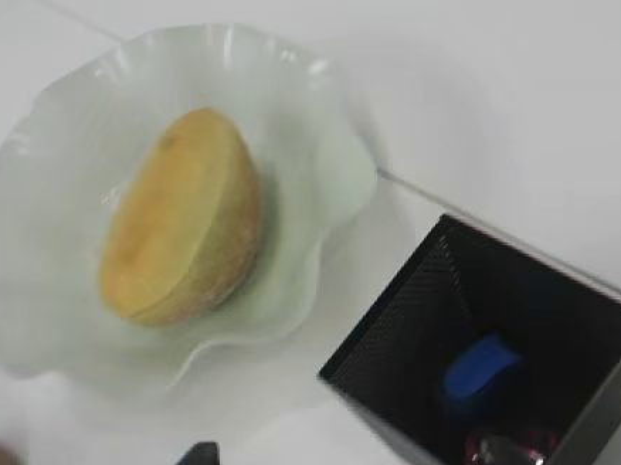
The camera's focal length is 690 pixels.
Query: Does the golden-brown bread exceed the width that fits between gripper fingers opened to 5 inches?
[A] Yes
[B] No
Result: [B] No
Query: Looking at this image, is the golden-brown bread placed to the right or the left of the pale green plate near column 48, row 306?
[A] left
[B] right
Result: [B] right
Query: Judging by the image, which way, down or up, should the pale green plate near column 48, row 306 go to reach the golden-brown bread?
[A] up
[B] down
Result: [A] up
